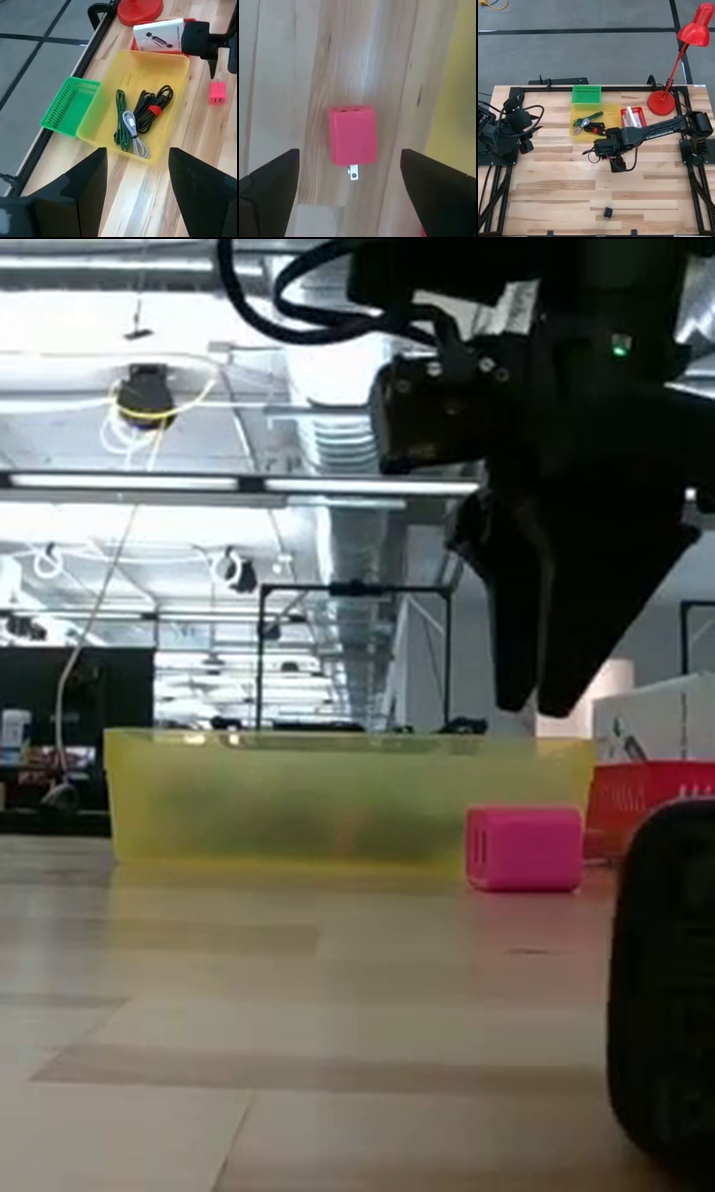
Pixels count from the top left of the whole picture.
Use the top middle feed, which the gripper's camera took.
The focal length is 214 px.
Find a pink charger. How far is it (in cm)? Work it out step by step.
Pixel: (353, 136)
Edges: (330, 143), (377, 142)
Span in the image = √((377 - 330)² + (143 - 142)²) = 47 px
Physical span ≈ 3.3 cm
Distance from the camera = focal length × physical span / span in the image = 214 × 3.3 / 47 = 15.0 cm
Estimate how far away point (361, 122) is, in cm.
14.8
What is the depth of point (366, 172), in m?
0.192
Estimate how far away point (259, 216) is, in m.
0.062
